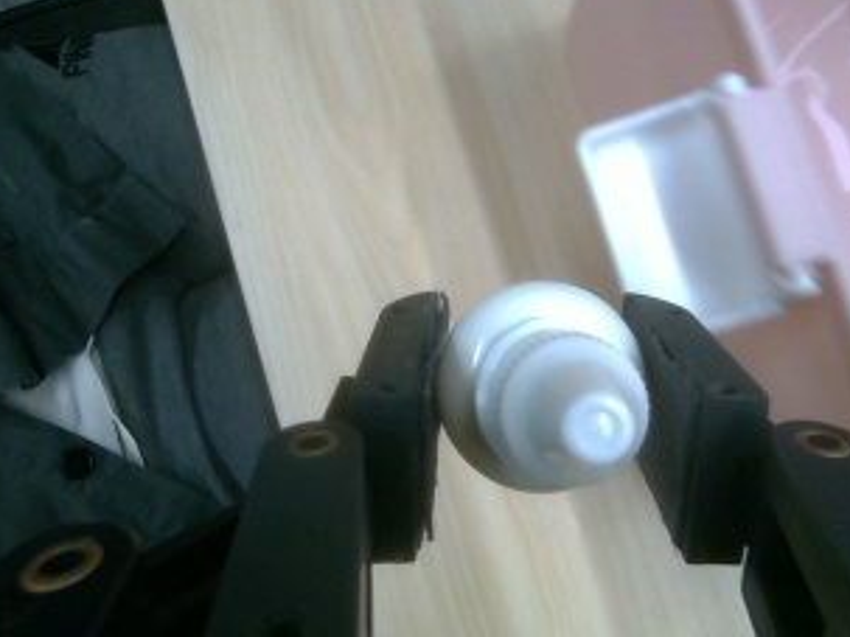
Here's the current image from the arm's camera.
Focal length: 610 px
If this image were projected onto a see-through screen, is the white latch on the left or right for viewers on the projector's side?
right
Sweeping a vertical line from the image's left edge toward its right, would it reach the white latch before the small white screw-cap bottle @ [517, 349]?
no
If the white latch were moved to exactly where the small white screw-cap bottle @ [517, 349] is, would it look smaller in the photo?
no
